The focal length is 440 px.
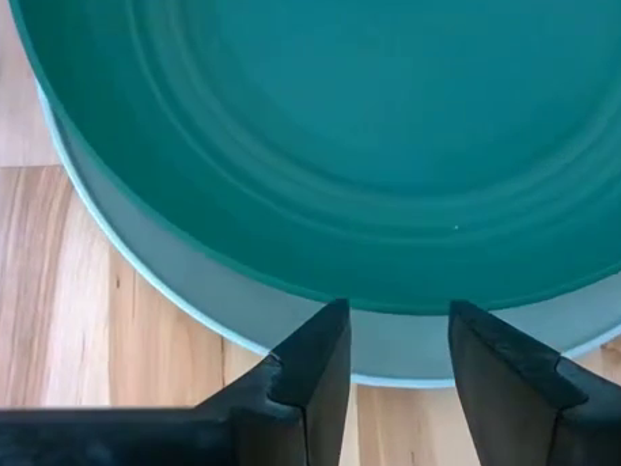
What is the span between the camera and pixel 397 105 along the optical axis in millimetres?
162

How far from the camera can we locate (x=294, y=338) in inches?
3.24

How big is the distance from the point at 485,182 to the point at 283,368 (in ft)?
0.383

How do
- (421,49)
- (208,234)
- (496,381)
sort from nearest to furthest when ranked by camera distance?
1. (496,381)
2. (208,234)
3. (421,49)

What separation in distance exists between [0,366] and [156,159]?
0.094 m

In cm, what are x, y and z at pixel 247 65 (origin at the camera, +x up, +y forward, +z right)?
(6.2, 16.7, -2.3)

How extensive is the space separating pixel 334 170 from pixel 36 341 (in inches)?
4.85

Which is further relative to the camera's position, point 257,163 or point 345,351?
point 257,163

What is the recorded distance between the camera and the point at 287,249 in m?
0.146

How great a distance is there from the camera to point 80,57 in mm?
153

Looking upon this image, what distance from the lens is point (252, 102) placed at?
165mm

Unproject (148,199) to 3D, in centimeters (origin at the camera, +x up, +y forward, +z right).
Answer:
(1.0, 14.0, -4.9)

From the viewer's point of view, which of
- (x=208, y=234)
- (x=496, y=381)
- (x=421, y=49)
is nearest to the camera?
(x=496, y=381)

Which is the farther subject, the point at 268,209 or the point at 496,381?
the point at 268,209

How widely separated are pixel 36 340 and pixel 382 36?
0.168 meters

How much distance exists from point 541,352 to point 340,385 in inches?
1.45

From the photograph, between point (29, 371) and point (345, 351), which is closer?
point (345, 351)

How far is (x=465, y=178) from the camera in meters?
0.157

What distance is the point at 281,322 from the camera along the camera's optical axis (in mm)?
150

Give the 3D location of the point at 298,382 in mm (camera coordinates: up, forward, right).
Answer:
(-22, 65, -2)

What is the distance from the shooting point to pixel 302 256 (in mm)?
145

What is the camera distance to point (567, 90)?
158mm

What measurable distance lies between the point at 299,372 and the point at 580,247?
0.114 meters
